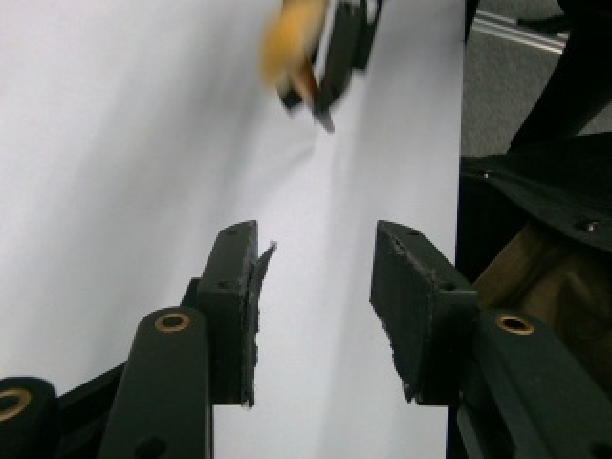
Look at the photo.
**Question:** please estimate depth for the surface at x=373, y=199
Answer in a sentence.
**Answer:** I'd estimate 26.1 centimetres.

**Question:** The surface at x=308, y=224 closer than 10 centimetres to the lens? Yes or no?
**Answer:** no

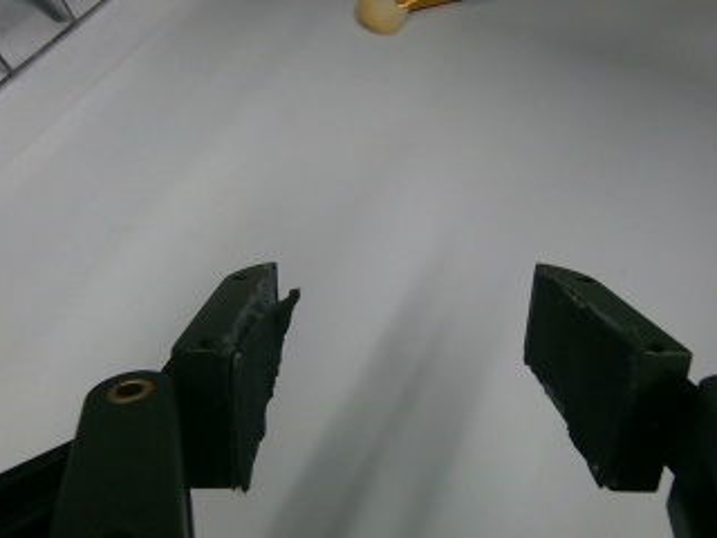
**Question:** please estimate depth for the surface at x=247, y=95
Answer in a sentence.
**Answer:** I'd estimate 22.8 centimetres.

**Question:** The surface at x=702, y=438 closer than 2.6 centimetres to the lens? Yes or no?
**Answer:** no

